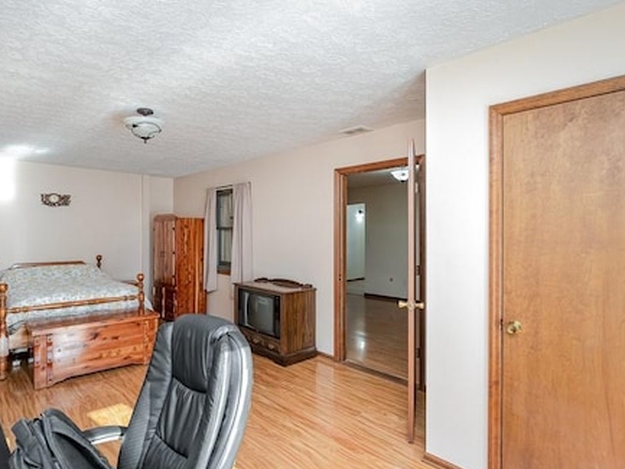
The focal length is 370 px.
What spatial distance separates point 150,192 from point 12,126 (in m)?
3.10

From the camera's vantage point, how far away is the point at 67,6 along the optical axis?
1628 millimetres

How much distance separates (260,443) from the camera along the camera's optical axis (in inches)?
98.4

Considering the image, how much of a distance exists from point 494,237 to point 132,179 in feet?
19.5

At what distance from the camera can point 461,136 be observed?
225 cm

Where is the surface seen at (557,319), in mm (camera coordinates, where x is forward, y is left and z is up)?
(1920, -1213, -425)

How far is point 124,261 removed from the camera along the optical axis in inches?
244

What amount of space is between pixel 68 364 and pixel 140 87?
8.66ft

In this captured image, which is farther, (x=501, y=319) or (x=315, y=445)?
(x=315, y=445)

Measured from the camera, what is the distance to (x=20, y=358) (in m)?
3.92

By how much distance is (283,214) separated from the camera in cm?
475

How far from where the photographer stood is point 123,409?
9.41ft

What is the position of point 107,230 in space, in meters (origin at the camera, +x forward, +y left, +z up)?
(6.00, 3.43, 0.07)

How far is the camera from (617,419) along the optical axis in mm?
1750

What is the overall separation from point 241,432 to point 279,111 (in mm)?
2632

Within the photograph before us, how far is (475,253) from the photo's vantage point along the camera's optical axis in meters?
2.19

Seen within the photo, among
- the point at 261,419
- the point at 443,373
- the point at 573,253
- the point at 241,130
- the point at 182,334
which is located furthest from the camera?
the point at 241,130

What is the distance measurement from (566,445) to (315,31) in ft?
7.87

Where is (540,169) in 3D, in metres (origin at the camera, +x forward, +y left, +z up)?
(1.97, -1.16, 0.33)

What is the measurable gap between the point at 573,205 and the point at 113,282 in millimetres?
4752

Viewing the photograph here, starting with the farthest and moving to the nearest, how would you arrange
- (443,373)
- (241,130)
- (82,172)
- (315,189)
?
(82,172) > (315,189) > (241,130) > (443,373)

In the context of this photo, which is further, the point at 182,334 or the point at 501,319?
the point at 501,319

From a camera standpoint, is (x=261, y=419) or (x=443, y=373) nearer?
(x=443, y=373)
